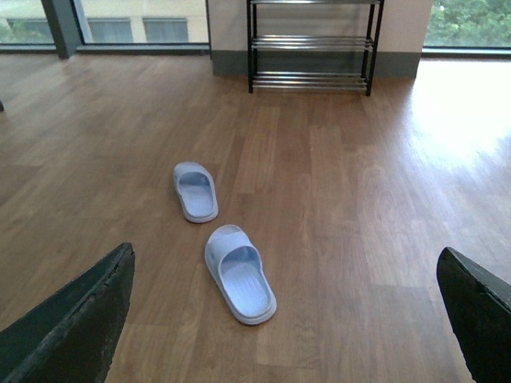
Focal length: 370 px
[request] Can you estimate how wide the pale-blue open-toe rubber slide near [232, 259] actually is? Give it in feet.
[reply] 0.3ft
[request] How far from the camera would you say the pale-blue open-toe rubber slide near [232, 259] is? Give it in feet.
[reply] 2.5ft
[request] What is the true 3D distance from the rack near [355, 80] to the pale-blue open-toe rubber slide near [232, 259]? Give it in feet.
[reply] 4.1ft
